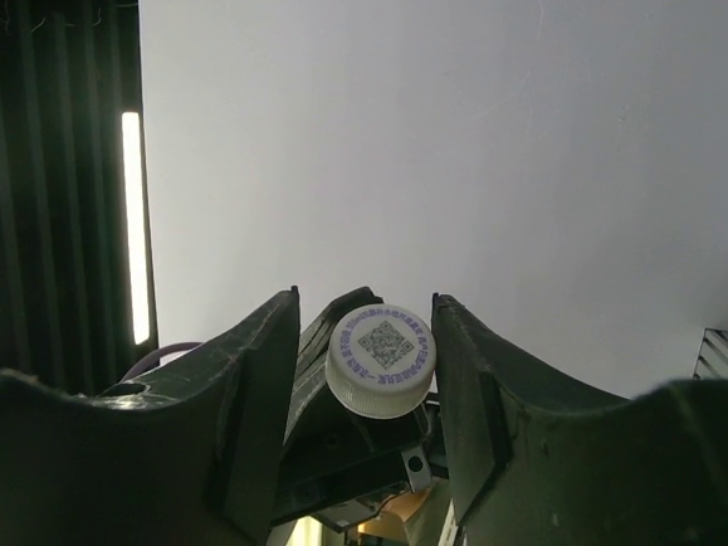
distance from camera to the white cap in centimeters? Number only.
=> 13.0
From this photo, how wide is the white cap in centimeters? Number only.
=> 2.8
